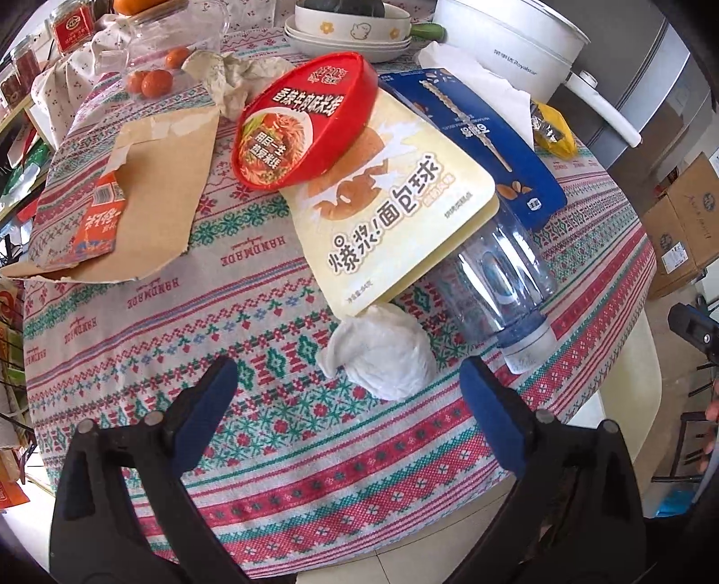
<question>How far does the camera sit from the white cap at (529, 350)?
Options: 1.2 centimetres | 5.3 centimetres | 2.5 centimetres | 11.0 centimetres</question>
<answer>11.0 centimetres</answer>
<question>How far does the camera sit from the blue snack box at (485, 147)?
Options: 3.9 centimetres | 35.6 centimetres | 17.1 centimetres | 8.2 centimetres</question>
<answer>17.1 centimetres</answer>
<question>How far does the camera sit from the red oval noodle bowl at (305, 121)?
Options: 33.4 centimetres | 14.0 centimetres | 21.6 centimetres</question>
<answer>14.0 centimetres</answer>
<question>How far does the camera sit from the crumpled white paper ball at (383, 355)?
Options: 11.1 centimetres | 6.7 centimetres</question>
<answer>11.1 centimetres</answer>
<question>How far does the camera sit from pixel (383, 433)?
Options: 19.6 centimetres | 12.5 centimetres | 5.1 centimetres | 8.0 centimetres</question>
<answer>12.5 centimetres</answer>
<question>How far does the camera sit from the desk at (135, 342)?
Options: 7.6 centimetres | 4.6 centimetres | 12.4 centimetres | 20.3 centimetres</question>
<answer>12.4 centimetres</answer>
